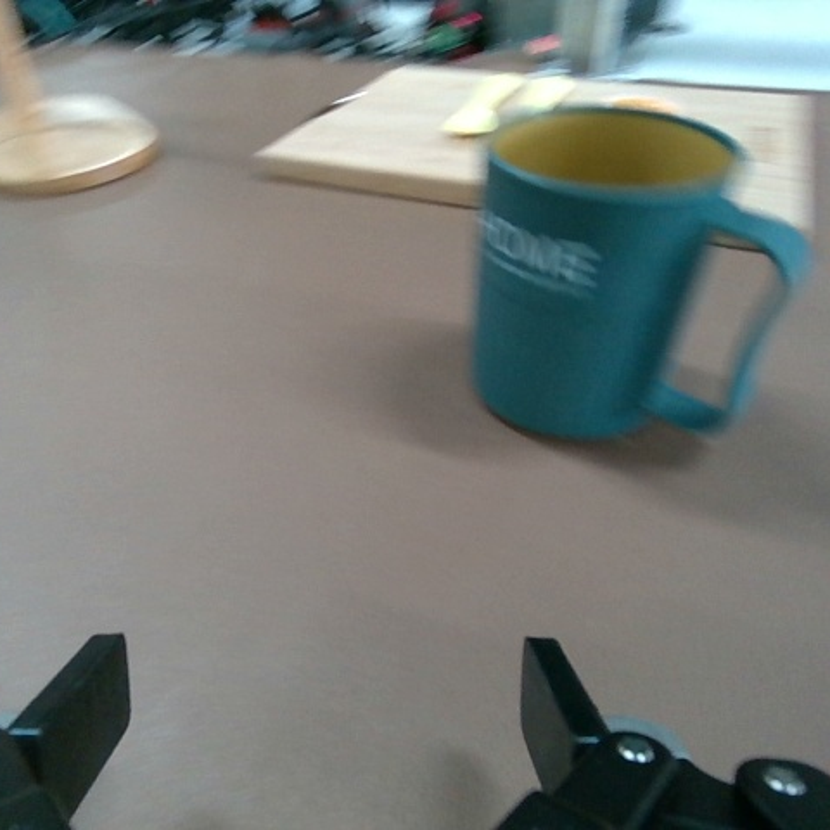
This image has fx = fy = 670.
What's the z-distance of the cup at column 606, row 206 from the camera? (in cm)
18.5 cm.
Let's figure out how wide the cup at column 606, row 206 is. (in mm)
94 mm.
